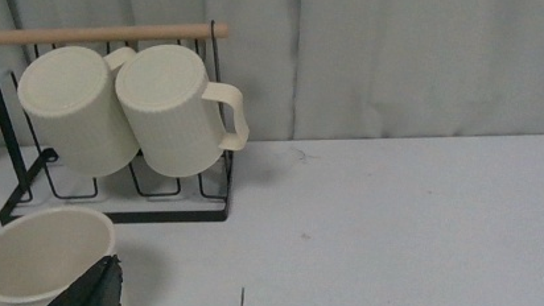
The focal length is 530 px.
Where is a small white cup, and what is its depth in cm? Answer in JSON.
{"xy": [66, 89], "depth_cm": 41.9}
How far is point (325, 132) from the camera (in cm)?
63.6
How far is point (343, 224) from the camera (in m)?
0.52
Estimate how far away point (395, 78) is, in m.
0.59
